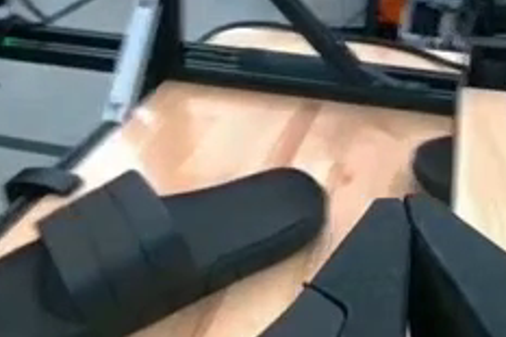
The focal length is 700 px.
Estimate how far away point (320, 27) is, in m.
0.733
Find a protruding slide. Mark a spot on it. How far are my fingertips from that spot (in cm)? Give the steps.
Where the fingertips would meet: pixel (401, 225), depth ≈ 10.9 cm
Protruding slide: pixel (140, 251), depth ≈ 42.9 cm
Forward = object depth - fingertip depth = 42.9 - 10.9 = 32.0 cm
Right of the fingertips ≈ -12.9 cm
Down from the fingertips ≈ 7.0 cm
Straight-line distance = √(forward² + right² + down²) = √(32.0² + (-12.9)² + 7.0²) = 35.2 cm
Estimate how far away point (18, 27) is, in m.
0.834
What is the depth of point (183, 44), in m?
0.788
